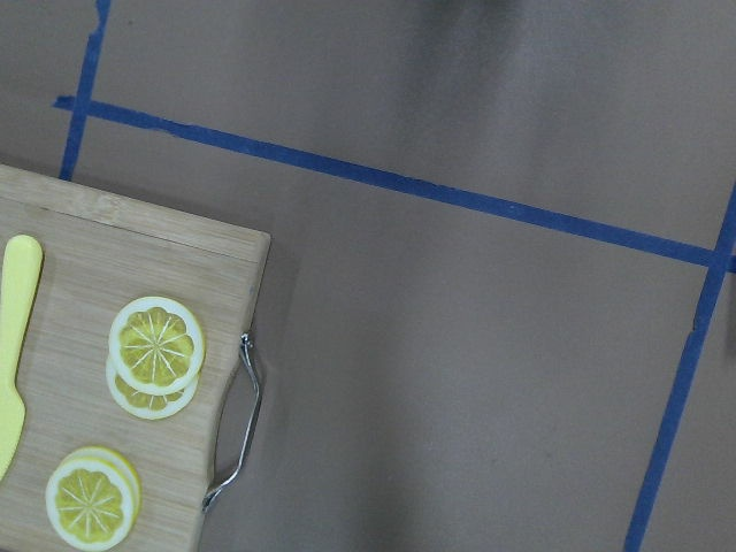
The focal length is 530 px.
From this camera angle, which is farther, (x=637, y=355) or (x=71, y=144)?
(x=71, y=144)

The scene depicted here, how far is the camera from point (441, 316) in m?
0.325

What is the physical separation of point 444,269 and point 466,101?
0.101m

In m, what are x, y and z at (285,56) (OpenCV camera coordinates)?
(-0.051, -0.132, 0.324)

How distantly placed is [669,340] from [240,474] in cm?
27.6

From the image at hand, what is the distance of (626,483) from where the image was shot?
32.0cm

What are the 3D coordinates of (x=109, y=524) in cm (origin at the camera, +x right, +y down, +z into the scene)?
(-15.9, 15.4, 32.4)

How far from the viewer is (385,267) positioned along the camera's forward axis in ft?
1.069

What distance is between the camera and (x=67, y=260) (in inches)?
12.80

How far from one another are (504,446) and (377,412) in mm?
80

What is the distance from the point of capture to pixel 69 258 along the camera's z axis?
32.5cm

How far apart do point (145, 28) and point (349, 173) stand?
0.514 ft

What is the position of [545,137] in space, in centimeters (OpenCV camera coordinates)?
(10.4, -8.1, 31.3)

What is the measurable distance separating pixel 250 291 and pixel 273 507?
0.463 ft

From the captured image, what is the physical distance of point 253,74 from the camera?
12.84 inches

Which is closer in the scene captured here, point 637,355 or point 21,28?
point 637,355

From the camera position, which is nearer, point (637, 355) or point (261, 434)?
point (637, 355)

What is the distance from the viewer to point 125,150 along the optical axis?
336 mm

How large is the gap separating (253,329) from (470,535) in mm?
187

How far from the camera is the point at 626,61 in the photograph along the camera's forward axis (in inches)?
12.06

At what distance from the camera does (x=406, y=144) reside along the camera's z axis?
32.0cm
